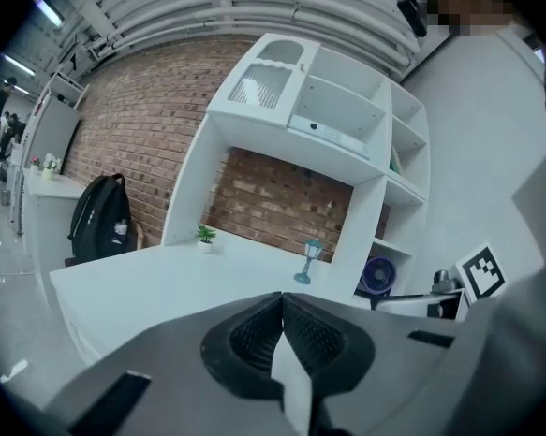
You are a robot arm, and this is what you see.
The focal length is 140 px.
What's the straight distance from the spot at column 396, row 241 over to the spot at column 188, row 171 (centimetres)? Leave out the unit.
97.9
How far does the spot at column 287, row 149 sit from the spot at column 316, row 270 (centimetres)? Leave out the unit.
59.0
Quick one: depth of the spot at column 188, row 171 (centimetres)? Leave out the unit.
46.2
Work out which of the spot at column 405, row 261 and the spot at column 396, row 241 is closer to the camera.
spot at column 405, row 261
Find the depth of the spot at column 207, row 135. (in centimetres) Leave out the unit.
47.7
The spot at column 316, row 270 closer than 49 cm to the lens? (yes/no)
no
